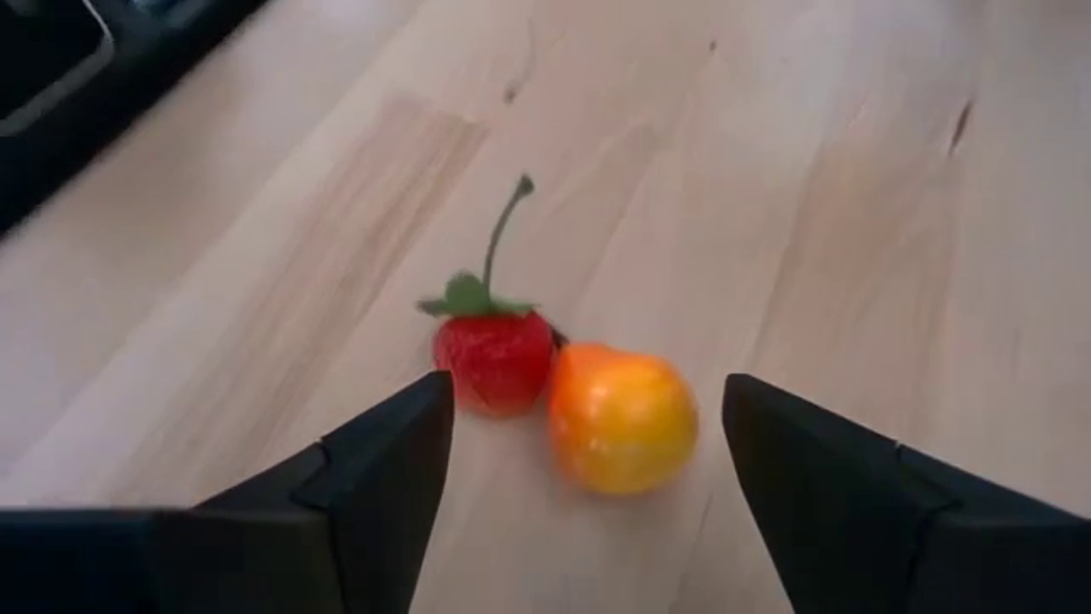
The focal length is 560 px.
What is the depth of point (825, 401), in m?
0.14
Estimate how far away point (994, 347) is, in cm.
15.3
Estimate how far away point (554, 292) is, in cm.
14.8
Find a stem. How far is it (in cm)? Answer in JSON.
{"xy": [524, 188], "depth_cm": 16.2}
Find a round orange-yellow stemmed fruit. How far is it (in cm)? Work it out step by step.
Location: (623, 410)
Opposite edges: (549, 410), (696, 434)
Span in the image = √((696 − 549)² + (434 − 410)²) = 149 px
Physical span ≈ 3.1 cm
Depth = focal length × physical span ÷ span in the image = 560 × 3.1 ÷ 149 = 11.7 cm
